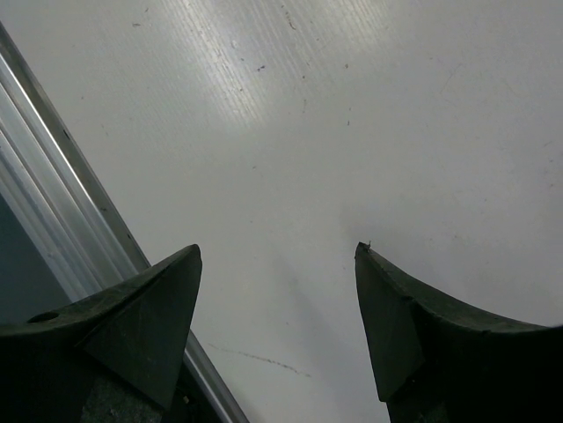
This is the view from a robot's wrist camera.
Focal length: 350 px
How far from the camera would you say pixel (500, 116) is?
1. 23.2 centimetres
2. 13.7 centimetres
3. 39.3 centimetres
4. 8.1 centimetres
1. 23.2 centimetres

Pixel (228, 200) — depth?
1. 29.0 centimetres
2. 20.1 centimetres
1. 29.0 centimetres

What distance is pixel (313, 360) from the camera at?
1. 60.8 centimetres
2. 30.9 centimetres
2. 30.9 centimetres

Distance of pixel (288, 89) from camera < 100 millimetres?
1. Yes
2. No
2. No

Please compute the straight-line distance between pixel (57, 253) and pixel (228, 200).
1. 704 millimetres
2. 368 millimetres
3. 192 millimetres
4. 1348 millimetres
3. 192 millimetres

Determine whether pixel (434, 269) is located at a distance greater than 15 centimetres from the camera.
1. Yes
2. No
1. Yes

